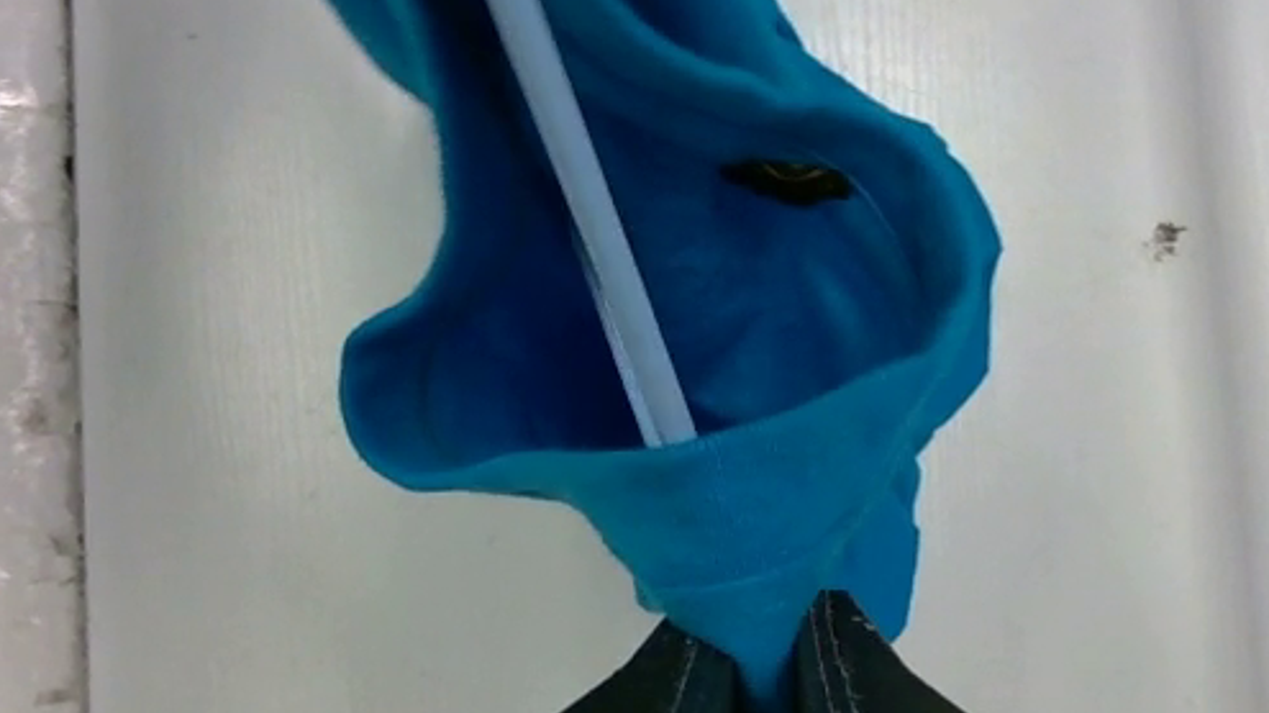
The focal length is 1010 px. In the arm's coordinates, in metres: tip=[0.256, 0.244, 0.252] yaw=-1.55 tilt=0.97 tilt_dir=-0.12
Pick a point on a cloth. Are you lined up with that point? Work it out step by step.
Cloth: pixel (813, 516)
Going straight down, the gripper lands at: (652, 587)
Error right in the image ≈ -0.001 m
Error up in the image ≈ 0.012 m
Image right, in the arm's axes = (cos(yaw), sin(yaw)) = (cos(-1.55), sin(-1.55)) = (0.021, -1.000)
Image up, in the arm's axes = (-sin(yaw), cos(yaw)) = (1.000, 0.021)
Move = error right × image right + error up × image up = -0.001 × (0.021, -1.000) + 0.012 × (1.000, 0.021) = (0.012, 0.001) m
Goal = tip + move = (0.256, 0.244) + (0.012, 0.001) = (0.268, 0.245) m
Distance to move = √(0.012² + 0.001²) = 0.012 m
Lined up (within 0.02 m)? 0.012 < 0.02, so yes
